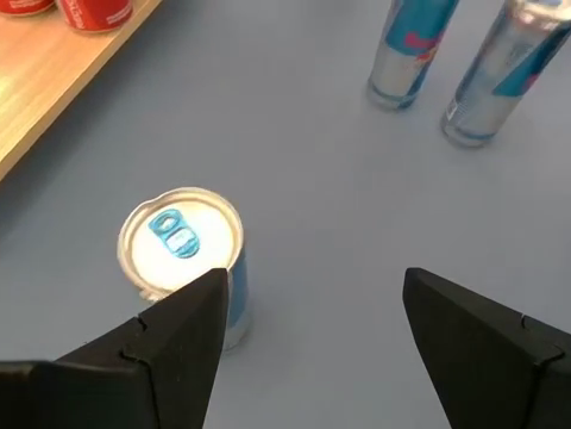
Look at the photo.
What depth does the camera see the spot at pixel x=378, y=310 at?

283 mm

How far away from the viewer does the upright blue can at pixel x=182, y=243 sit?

153 mm

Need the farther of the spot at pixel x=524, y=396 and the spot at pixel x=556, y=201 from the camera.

the spot at pixel x=556, y=201

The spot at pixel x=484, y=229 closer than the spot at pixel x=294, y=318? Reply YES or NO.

NO

